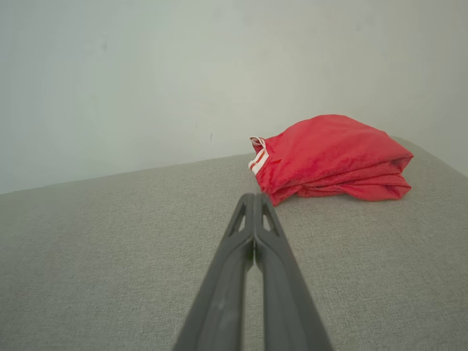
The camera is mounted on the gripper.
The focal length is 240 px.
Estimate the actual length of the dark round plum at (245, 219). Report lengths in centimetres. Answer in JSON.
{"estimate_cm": null}
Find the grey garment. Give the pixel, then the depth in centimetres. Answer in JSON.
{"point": null, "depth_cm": null}
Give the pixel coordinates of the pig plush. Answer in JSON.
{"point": null}
